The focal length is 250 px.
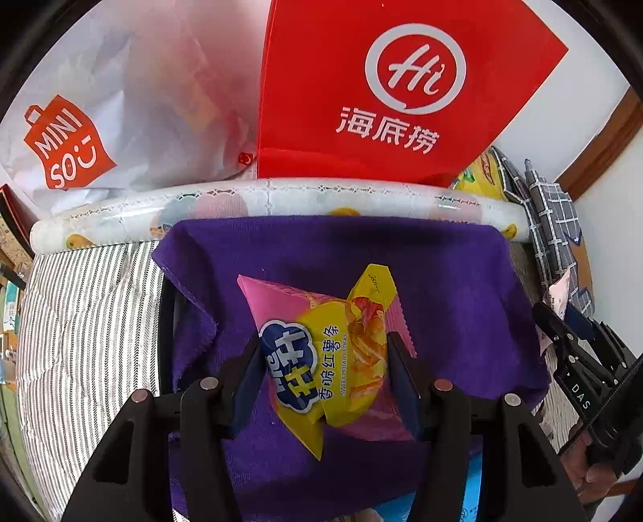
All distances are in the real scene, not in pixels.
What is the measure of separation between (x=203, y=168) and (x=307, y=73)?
0.120 metres

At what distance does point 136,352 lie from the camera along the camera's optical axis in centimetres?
14.0

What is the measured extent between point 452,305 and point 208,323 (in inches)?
8.26

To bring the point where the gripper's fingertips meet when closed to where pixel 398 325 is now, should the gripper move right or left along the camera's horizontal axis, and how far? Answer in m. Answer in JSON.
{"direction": "right", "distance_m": 0.039}

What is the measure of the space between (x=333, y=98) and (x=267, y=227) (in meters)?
0.115

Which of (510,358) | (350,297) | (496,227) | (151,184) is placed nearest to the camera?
(350,297)

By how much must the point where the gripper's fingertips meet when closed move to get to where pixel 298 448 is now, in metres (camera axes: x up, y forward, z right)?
(-0.083, 0.005, -0.019)

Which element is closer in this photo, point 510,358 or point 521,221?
point 510,358

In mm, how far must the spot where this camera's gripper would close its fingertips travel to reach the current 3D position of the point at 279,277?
76

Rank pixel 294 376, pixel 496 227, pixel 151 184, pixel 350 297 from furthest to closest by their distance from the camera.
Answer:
pixel 496 227
pixel 151 184
pixel 350 297
pixel 294 376

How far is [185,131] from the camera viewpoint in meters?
0.147

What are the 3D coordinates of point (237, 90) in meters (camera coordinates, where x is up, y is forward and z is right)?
(0.192, 0.194, -0.093)

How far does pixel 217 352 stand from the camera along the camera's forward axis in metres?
0.153

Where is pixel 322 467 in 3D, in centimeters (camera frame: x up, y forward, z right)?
(-13.2, 13.0, -0.3)

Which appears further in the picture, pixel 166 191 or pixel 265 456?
pixel 166 191

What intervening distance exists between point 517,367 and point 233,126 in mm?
385

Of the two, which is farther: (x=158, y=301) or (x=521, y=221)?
(x=521, y=221)

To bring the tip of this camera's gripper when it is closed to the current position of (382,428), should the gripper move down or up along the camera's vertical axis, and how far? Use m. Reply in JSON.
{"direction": "down", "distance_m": 0.035}

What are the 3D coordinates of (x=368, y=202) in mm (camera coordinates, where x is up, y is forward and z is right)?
(59, 198, 34)

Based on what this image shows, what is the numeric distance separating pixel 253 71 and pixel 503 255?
0.344 metres

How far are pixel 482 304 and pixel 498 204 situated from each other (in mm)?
139

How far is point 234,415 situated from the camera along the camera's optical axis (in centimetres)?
6.2

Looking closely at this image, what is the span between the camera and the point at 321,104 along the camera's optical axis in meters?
0.161

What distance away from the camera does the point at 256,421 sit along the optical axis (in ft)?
0.454

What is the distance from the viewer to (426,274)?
22.3cm

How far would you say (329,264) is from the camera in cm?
20.3

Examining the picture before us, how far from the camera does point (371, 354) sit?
0.097 metres
